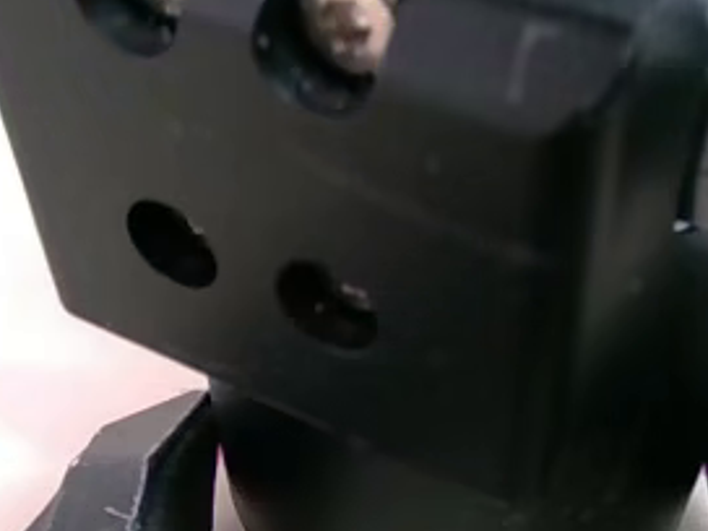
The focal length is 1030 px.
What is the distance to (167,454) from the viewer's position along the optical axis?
0.077m

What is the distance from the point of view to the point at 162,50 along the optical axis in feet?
0.180

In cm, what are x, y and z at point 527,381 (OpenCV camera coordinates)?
(0.9, 0.6, 5.5)

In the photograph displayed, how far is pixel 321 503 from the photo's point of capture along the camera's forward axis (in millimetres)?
79

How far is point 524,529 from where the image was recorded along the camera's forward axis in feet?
0.245

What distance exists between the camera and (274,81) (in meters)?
0.053

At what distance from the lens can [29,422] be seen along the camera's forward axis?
0.112m

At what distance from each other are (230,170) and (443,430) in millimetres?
19

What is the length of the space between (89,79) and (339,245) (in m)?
0.017

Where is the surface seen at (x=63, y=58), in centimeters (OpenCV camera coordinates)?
(-1.6, -1.1, 5.8)

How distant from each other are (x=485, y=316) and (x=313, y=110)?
0.044ft

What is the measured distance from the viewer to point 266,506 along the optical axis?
85 millimetres

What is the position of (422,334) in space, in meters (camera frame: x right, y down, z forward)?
(0.004, 0.004, 0.056)

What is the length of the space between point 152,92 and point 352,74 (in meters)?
0.011

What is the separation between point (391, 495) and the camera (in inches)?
2.92

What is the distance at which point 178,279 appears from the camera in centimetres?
6.3
